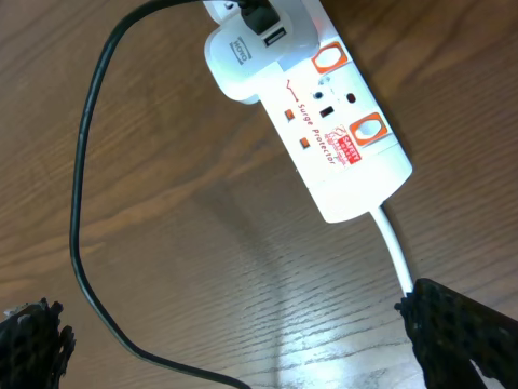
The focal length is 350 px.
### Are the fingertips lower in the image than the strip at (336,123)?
yes

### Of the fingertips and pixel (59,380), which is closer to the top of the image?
the fingertips

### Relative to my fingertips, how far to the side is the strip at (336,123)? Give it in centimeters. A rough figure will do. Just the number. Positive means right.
+8

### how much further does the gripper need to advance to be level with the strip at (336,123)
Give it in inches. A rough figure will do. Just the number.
6

